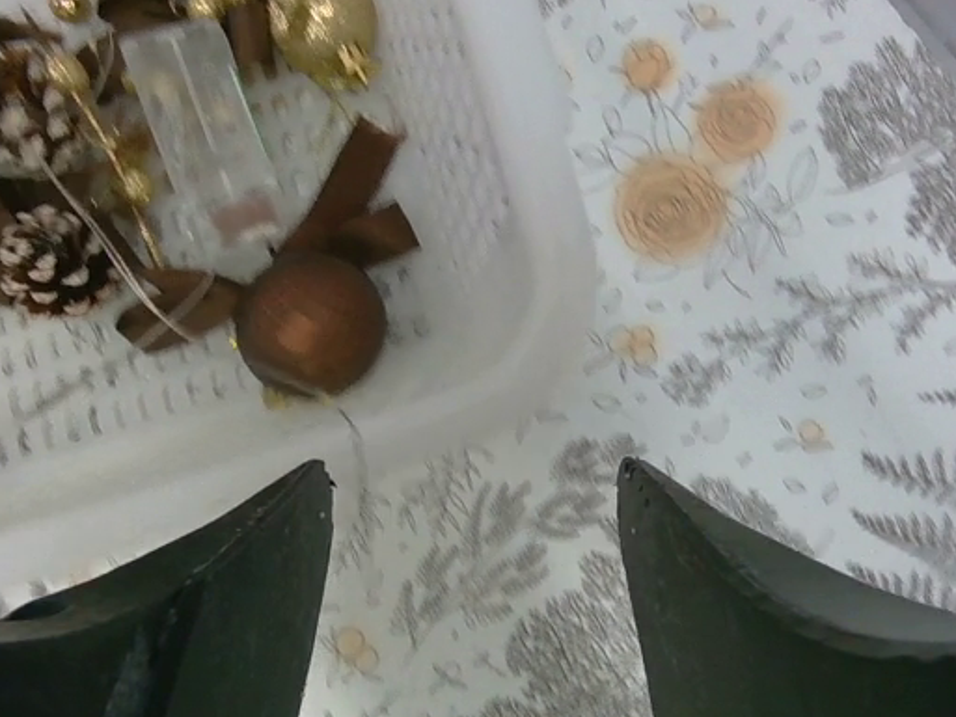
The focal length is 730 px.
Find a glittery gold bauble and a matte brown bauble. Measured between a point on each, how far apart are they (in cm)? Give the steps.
Glittery gold bauble: pixel (325, 17), depth ≈ 24.6 cm
Matte brown bauble: pixel (308, 323), depth ≈ 21.7 cm
Offset across the image ≈ 10.6 cm
Depth offset = 24.6 - 21.7 = 2.9 cm
Distance = √(offset across the image² + depth offset²) = √(10.6² + 2.9²) = 11.0 cm
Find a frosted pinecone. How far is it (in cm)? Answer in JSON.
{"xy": [49, 259], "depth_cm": 23.5}
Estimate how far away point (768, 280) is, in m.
0.257
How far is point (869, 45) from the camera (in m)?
0.264
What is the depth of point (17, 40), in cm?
22.8
